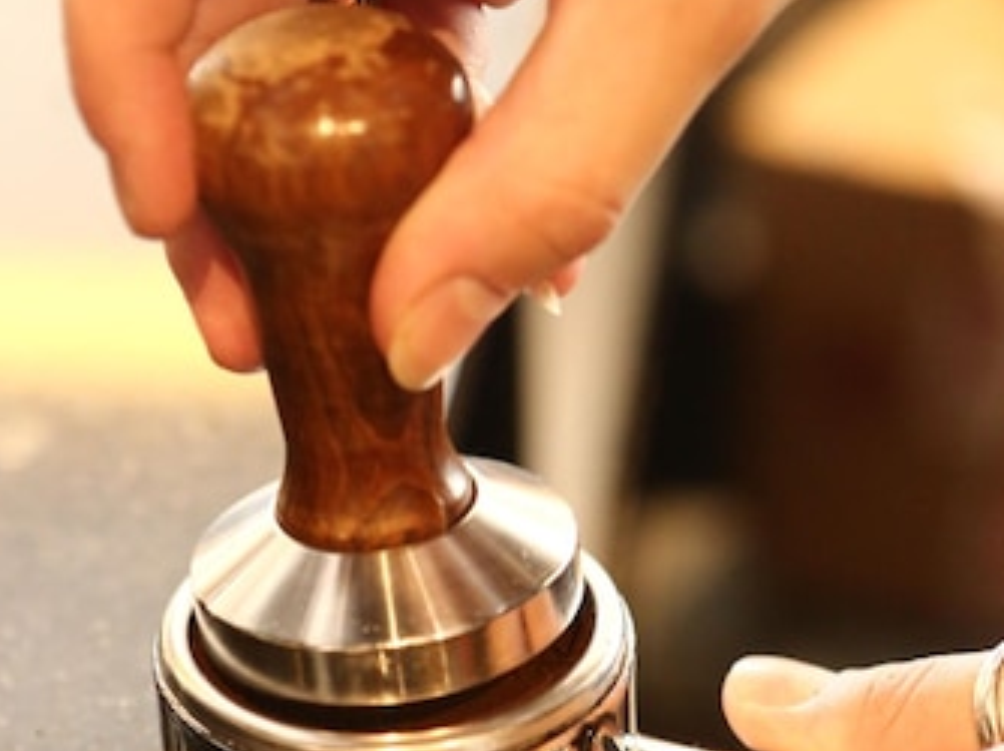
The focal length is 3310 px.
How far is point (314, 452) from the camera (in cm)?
47.3
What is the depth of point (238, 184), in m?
0.44
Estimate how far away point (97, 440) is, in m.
0.58
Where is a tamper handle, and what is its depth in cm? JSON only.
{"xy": [317, 253], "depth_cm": 44.7}
